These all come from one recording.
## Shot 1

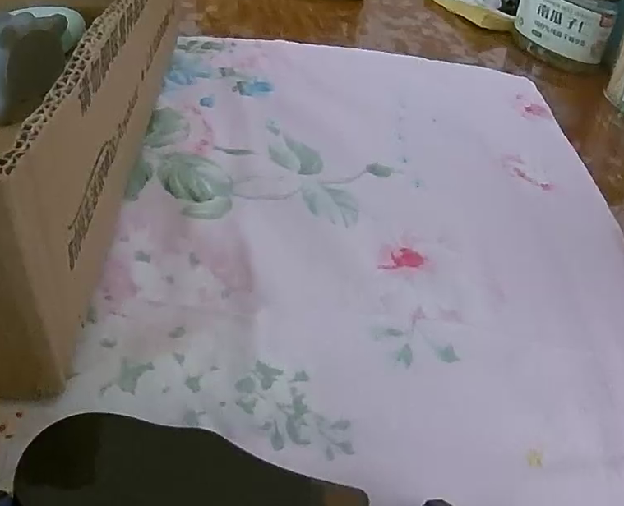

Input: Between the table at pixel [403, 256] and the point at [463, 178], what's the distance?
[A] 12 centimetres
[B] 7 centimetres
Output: [B]
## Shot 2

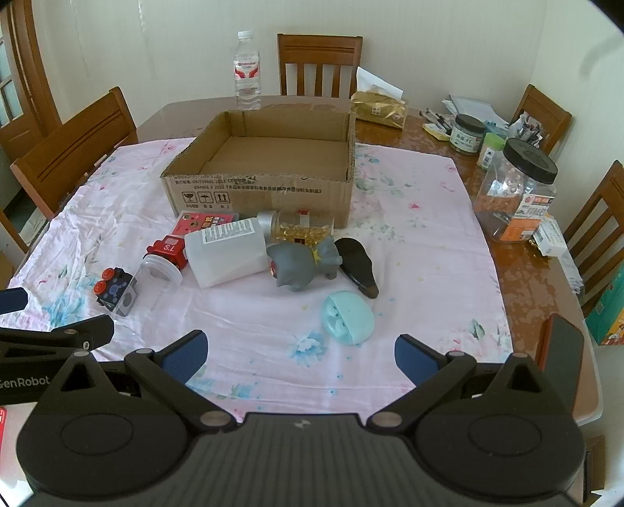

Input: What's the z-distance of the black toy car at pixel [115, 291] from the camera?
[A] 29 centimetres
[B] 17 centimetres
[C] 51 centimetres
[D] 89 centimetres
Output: [A]
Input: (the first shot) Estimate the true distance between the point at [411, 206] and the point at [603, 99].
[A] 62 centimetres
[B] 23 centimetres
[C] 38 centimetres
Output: [B]
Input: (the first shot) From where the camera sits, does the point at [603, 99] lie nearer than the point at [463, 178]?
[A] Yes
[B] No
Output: [B]
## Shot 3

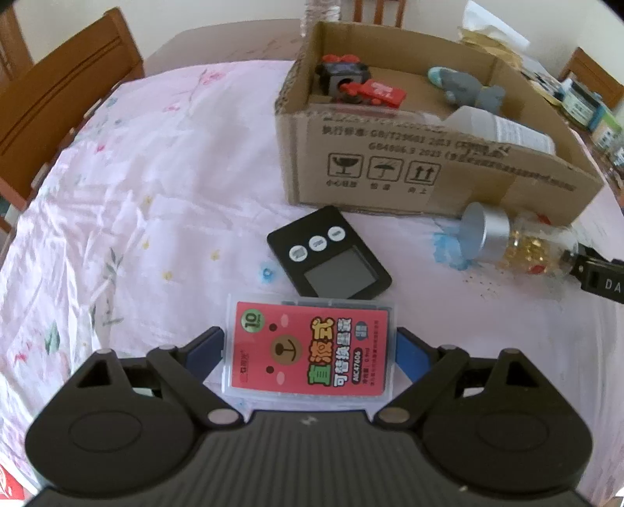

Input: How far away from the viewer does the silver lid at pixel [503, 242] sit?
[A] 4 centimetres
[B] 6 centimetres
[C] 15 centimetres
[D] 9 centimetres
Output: [C]
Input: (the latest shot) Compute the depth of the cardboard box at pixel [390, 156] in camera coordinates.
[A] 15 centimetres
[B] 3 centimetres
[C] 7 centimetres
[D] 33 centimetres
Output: [A]
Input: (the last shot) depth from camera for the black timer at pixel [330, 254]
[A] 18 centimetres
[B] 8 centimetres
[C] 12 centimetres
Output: [A]
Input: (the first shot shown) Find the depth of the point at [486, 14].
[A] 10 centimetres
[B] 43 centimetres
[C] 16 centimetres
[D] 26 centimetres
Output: [B]
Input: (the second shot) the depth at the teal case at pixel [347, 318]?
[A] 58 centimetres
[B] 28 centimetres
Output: [B]
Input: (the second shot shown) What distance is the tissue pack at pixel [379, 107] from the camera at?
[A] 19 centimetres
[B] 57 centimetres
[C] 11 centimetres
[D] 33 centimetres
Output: [B]
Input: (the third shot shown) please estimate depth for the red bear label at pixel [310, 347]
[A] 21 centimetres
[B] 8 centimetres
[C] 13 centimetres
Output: [C]
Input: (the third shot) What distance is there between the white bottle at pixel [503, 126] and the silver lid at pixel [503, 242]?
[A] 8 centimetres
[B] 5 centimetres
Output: [A]
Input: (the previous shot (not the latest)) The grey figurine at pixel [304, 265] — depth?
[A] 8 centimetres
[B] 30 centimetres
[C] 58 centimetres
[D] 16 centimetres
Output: [B]
